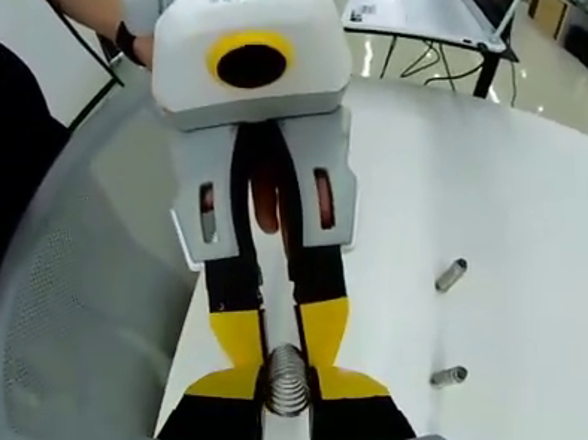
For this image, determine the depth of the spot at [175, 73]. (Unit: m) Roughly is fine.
It's roughly 0.09 m from the lens.
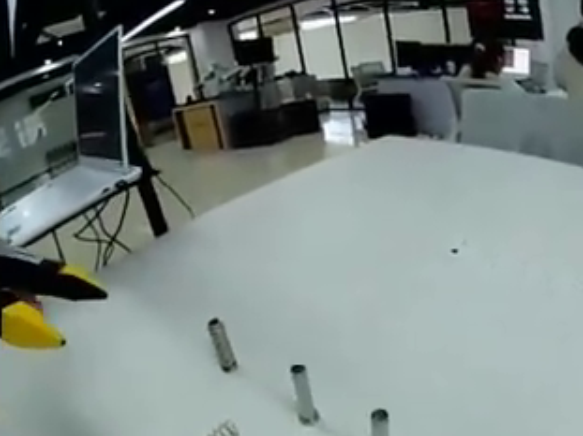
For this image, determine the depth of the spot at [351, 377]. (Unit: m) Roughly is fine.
It's roughly 0.33 m from the lens.
